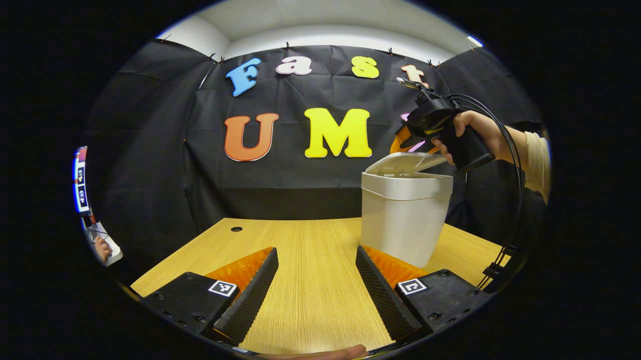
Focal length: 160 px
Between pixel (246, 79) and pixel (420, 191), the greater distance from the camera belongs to pixel (246, 79).
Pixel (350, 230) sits 60.5 cm from the camera.
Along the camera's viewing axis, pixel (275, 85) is 68.4 cm out.
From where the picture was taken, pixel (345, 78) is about 72.5 cm away.
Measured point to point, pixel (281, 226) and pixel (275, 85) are 80.7 cm apart.
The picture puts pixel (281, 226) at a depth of 64.4 cm.
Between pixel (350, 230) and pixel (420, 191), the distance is 41.2 cm.
